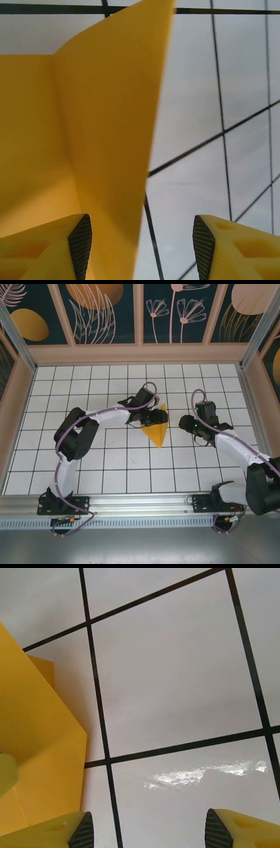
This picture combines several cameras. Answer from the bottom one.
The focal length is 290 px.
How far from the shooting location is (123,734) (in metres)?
0.190

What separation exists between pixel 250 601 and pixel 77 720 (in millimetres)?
134

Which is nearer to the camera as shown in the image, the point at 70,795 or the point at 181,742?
the point at 181,742

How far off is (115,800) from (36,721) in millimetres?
71

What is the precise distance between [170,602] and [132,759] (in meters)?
0.103

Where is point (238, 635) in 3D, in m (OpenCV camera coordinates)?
(0.056, -0.041, 0.166)

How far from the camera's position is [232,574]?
0.172 meters

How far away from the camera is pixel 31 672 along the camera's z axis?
0.177m

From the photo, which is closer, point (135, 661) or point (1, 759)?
point (1, 759)

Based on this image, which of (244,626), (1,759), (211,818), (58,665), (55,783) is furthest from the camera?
(58,665)

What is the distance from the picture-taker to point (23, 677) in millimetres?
176

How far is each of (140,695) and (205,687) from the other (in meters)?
0.042

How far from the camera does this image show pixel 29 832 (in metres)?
0.073

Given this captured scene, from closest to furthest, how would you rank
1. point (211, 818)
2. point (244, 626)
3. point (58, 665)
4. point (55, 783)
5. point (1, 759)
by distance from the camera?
point (211, 818) < point (1, 759) < point (244, 626) < point (55, 783) < point (58, 665)

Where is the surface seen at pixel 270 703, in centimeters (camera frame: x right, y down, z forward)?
(6.9, -0.2, 15.5)

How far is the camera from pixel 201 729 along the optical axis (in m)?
0.169

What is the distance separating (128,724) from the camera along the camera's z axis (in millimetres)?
190

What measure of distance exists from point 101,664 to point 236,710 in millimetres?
96

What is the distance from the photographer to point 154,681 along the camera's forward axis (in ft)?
0.608

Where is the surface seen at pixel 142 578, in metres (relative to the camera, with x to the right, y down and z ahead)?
(0.002, -0.087, 0.198)

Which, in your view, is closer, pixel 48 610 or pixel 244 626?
pixel 244 626

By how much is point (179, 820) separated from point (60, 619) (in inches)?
6.59

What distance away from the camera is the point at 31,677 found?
0.582 ft
